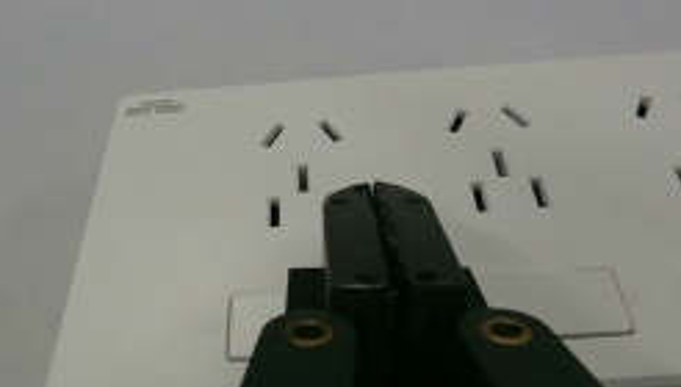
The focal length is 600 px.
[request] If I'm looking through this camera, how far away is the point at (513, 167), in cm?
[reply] 13.3cm, roughly.
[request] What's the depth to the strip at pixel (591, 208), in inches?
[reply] The camera is 4.9in from the strip at pixel (591, 208).
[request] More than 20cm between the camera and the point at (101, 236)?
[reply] no
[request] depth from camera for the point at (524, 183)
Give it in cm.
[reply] About 13.0cm.
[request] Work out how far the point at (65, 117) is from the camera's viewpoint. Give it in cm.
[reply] Its depth is about 18.8cm.
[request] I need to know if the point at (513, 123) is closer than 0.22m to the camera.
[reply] yes
